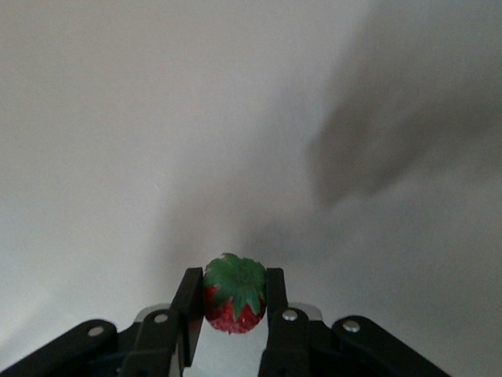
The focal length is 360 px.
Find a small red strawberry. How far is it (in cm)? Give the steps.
Pixel: (234, 296)
Edges: (234, 254), (234, 333)
Size in the image = 333 - 254 = 79 px
Actual size: about 3.2 cm
Distance = focal length * actual size / size in the image = 360 * 3.2 / 79 = 14.6 cm
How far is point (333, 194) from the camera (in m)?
0.193
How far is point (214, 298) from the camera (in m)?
0.149
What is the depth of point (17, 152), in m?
0.304
